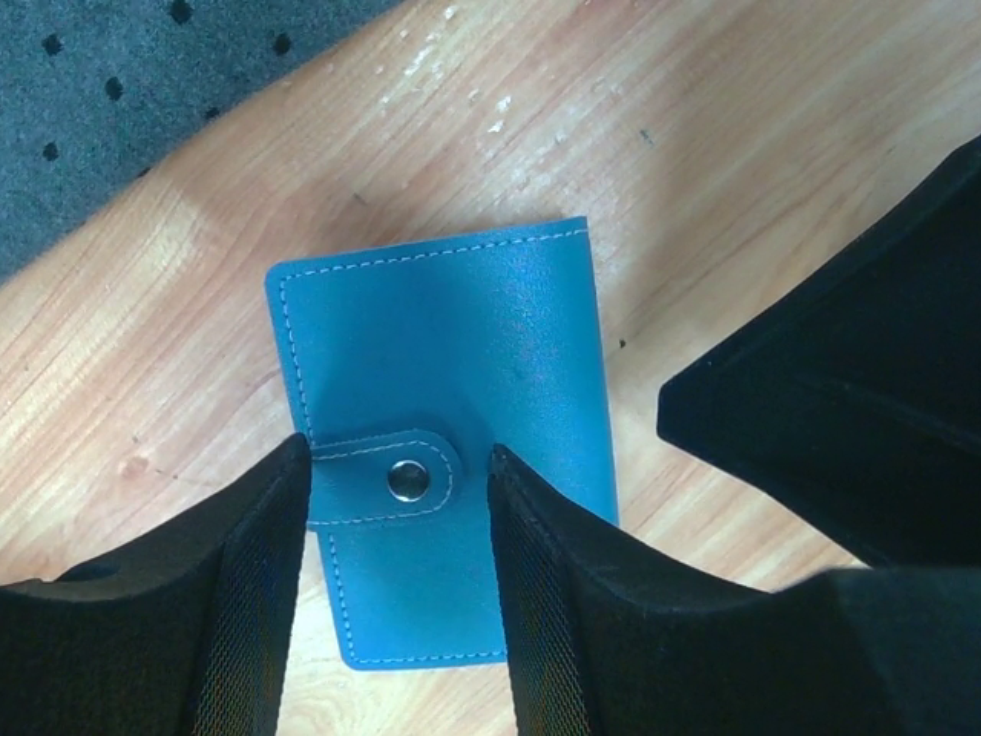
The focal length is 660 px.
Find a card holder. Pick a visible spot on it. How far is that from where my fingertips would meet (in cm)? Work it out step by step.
Where the fingertips would meet: at (395, 457), depth ≈ 14.9 cm
Card holder: at (437, 330), depth ≈ 14.6 cm
Ahead = object depth − fingertip depth = 14.6 − 14.9 = -0.3 cm
Right of the fingertips ≈ 0.9 cm
Down from the fingertips ≈ -2.8 cm
Straight-line distance = √(ahead² + right² + down²) = √((-0.3)² + 0.9² + (-2.8)²) = 3.0 cm
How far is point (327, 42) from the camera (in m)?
0.139
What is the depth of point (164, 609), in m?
0.062
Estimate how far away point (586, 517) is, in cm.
10.1
